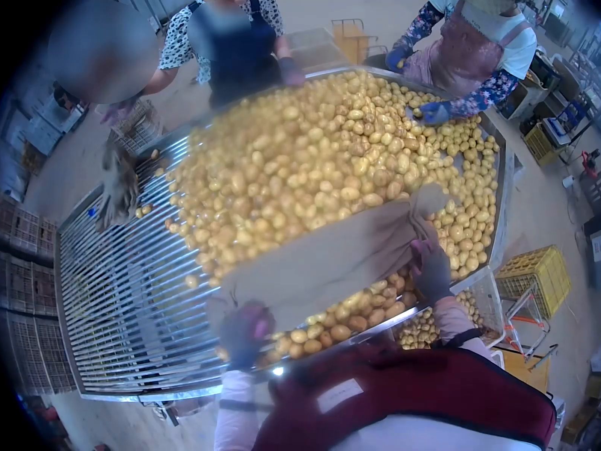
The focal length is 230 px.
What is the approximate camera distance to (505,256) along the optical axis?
1.109 m

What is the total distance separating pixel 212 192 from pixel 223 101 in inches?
15.97

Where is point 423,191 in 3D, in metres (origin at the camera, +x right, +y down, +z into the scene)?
(0.321, -0.093, 0.539)

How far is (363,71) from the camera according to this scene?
2.492 ft

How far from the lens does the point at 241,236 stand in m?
0.580

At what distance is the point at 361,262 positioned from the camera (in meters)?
0.518

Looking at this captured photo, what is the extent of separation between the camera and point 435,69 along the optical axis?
70.8cm

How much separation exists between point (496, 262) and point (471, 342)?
1.054ft

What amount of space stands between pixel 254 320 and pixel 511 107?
2.588m

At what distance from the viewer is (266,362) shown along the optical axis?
53.2cm

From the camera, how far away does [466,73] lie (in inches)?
22.47

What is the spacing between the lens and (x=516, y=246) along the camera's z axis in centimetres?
108.7

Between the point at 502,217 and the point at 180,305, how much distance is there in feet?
3.490

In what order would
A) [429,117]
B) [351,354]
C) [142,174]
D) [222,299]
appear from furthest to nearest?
[142,174] → [429,117] → [222,299] → [351,354]

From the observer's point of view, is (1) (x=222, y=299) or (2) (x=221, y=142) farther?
(2) (x=221, y=142)

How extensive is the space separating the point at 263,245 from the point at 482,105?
32.67 inches

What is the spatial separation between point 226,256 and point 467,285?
2.213 ft

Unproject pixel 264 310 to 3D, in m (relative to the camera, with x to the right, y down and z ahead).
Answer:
(-0.091, 0.206, 0.537)

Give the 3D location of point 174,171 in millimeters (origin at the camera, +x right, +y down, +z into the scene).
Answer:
(-481, -201, 763)

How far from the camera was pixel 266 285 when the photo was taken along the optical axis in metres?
0.560

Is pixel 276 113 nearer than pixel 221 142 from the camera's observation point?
Yes

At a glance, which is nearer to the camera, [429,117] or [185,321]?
[185,321]

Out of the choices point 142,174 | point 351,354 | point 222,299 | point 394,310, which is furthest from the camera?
point 142,174
